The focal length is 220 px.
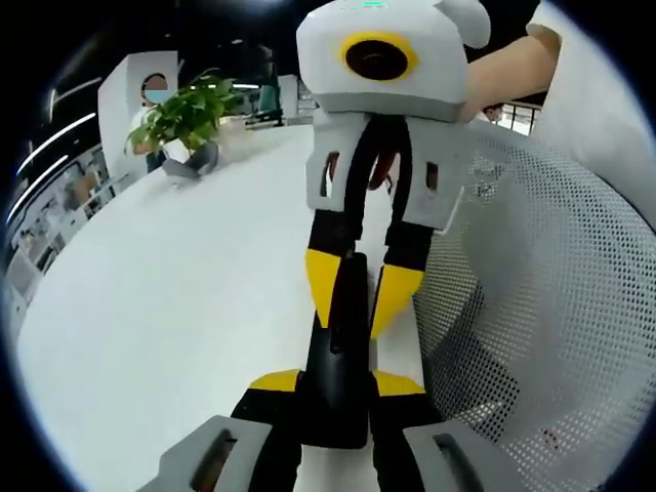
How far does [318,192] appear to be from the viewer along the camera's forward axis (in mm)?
112

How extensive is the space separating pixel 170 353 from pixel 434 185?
222 millimetres

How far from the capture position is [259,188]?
0.361 m

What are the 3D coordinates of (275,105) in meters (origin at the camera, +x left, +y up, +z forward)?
(0.485, 1.212, 1.270)

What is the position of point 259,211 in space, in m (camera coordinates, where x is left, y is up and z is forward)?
(0.114, 0.076, 0.292)

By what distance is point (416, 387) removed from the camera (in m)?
0.082

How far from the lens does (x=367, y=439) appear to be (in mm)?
90

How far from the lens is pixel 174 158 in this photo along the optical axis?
0.454 metres

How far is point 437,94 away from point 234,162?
2.087ft

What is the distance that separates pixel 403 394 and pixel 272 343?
10.2 centimetres

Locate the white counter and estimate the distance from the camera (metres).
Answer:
[155,297], 0.170 metres

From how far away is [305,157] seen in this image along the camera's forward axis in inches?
20.47

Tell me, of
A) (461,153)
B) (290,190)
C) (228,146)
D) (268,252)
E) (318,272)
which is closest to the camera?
(461,153)

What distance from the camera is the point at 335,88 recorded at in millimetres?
76

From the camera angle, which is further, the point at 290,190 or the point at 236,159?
the point at 236,159

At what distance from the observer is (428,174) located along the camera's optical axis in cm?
9.7

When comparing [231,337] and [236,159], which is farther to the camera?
[236,159]

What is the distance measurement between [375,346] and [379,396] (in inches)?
2.64
